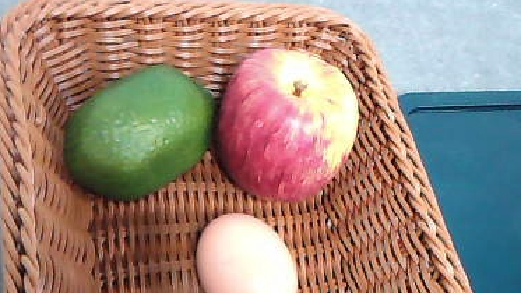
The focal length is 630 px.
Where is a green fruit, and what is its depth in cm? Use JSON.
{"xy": [141, 131], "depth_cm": 29.0}
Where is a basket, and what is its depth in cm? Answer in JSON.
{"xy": [98, 269], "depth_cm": 30.7}
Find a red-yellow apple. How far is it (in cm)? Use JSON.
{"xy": [287, 123], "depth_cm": 29.6}
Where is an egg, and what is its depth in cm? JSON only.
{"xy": [246, 271], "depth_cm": 28.3}
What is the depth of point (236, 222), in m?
0.30
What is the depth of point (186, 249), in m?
0.33
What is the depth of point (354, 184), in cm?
34.9
